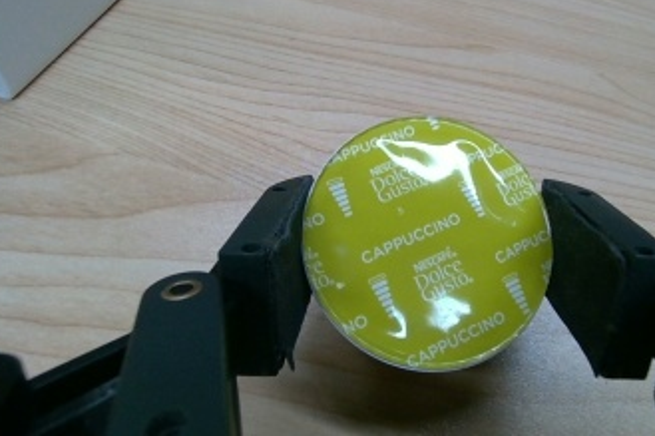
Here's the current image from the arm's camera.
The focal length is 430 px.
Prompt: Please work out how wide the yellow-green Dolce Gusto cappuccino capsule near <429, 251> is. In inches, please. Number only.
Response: 1.8

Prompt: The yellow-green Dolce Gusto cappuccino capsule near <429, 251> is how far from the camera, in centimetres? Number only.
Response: 7.7

